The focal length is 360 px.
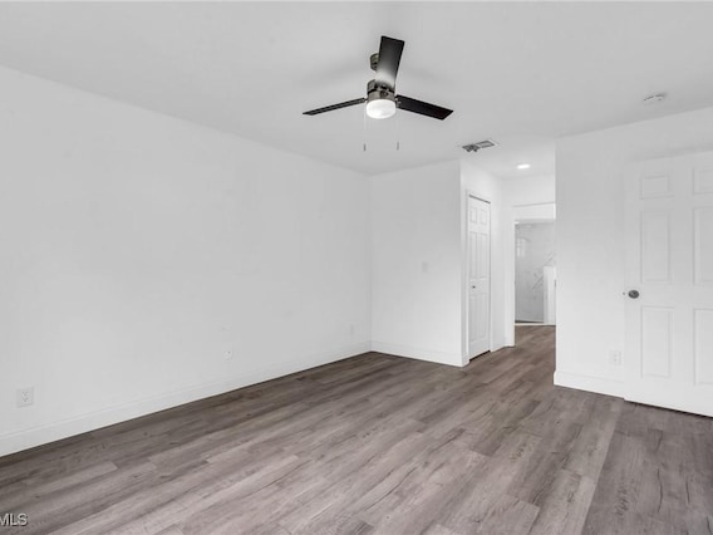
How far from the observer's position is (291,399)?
3445mm

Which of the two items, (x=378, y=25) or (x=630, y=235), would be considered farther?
(x=630, y=235)

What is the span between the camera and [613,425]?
2.98 m

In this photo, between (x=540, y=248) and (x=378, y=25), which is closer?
(x=378, y=25)

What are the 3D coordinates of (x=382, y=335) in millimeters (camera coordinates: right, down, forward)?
(369, 1007, 5370)

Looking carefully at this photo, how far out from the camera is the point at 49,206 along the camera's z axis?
2562 millimetres

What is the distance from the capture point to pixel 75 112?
2.68 metres

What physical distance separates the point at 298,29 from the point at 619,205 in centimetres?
333

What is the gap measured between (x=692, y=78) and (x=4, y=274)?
497 centimetres

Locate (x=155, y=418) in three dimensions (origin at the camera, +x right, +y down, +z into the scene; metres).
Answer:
(-1.69, 1.26, 2.98)

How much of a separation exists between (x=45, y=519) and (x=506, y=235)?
5.81 m

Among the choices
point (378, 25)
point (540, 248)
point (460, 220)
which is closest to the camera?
point (378, 25)

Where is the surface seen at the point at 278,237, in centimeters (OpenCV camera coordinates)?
(-91, -34, 415)

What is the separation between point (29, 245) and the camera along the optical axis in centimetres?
247

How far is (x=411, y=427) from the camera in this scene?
2886 mm

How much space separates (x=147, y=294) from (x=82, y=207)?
83cm

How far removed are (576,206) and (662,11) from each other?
2090 mm

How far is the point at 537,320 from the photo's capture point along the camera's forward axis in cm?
830

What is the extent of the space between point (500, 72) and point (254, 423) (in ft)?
10.5

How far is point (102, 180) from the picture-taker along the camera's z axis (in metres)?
2.81

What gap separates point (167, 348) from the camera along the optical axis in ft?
10.5

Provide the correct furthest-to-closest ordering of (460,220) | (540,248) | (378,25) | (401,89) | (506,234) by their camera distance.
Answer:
1. (540,248)
2. (506,234)
3. (460,220)
4. (401,89)
5. (378,25)
